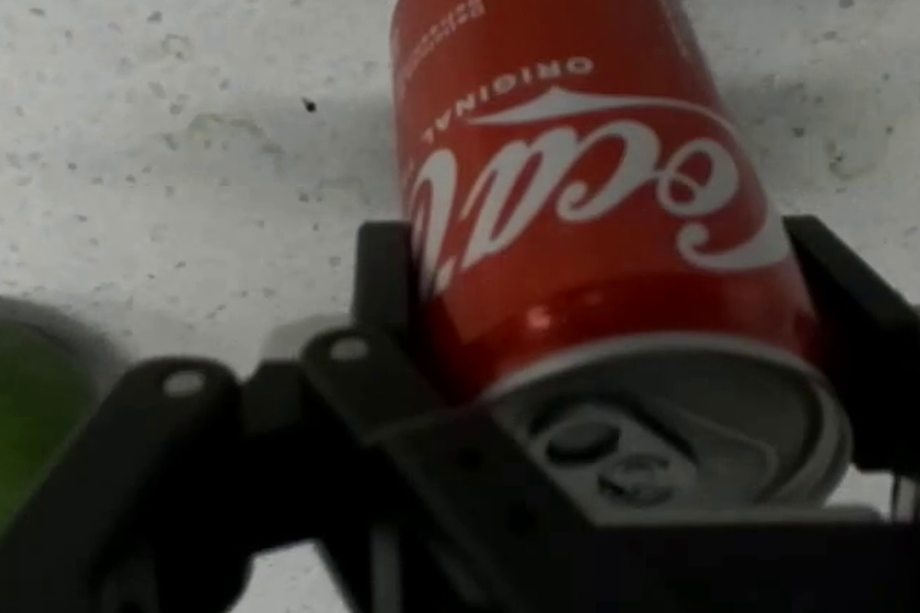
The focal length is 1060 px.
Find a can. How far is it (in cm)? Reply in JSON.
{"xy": [615, 302], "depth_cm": 12.4}
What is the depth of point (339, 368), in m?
0.120
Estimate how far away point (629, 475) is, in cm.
13.5
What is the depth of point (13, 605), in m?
0.086
